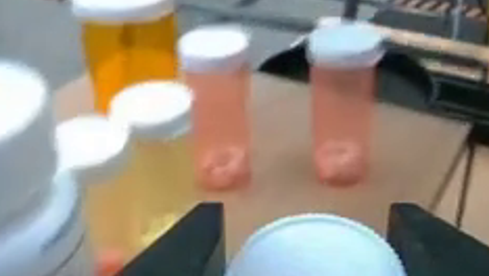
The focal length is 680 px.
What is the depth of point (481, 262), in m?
0.082
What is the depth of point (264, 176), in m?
0.283
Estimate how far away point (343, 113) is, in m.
0.263
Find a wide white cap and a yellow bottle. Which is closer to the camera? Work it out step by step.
Wide white cap: pixel (153, 105), depth ≈ 21.5 cm
Yellow bottle: pixel (122, 1), depth ≈ 27.5 cm
Depths: 21.5 < 27.5
Closer to the camera: wide white cap
